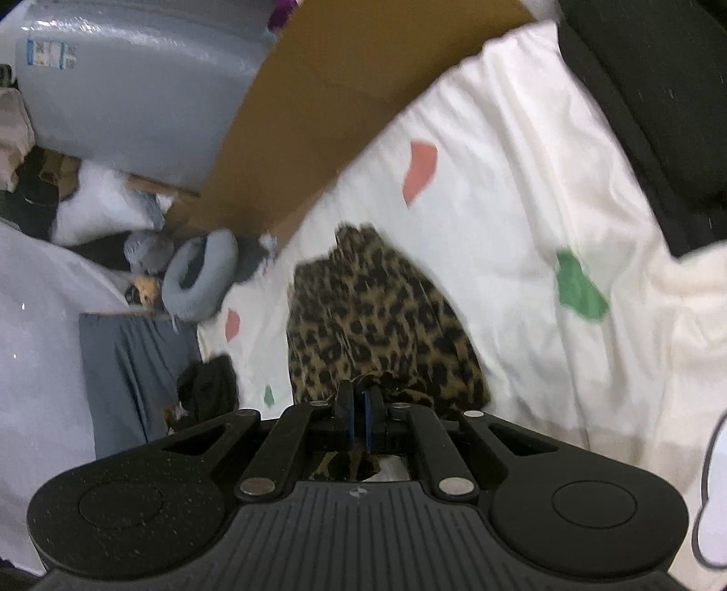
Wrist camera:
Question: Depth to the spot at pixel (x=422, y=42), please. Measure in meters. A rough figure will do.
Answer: 0.28

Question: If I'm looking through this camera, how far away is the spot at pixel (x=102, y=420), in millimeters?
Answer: 727

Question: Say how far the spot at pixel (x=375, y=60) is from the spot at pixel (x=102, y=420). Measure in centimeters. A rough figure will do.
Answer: 108

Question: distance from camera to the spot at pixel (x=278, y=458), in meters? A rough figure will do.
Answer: 0.07

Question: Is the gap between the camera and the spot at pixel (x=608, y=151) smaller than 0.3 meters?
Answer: yes

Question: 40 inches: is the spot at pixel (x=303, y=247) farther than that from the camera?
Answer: no

